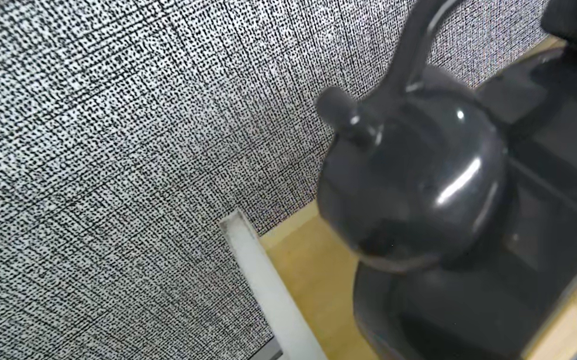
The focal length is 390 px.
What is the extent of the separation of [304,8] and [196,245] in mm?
257

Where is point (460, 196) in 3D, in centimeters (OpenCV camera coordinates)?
(3.4, 0.3, 7.1)

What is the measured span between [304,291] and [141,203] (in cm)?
26.3

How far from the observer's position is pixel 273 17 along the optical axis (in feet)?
1.247

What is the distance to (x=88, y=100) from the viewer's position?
0.349 m

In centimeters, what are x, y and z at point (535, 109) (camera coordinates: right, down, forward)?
(5.8, -1.5, 8.1)

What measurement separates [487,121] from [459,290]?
3.4 centimetres

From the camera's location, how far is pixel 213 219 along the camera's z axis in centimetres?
45.1

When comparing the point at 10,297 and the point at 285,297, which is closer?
the point at 285,297

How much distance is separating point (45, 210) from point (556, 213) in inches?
15.22

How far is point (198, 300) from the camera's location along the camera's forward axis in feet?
1.603

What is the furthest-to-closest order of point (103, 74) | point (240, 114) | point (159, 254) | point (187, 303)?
1. point (187, 303)
2. point (159, 254)
3. point (240, 114)
4. point (103, 74)

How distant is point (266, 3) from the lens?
371 millimetres

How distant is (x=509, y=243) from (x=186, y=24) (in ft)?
1.091

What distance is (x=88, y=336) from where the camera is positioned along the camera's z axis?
441 millimetres

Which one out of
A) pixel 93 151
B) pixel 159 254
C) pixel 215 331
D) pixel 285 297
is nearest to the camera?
pixel 285 297

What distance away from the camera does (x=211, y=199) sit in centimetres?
43.8

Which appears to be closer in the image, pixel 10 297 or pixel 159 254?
pixel 10 297

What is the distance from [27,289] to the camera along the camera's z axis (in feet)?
1.284

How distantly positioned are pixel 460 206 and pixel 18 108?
0.345 metres

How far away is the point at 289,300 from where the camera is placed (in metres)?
0.165

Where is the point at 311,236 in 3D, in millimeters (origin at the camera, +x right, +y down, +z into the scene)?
(14, 27, 204)

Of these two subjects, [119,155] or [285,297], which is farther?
[119,155]
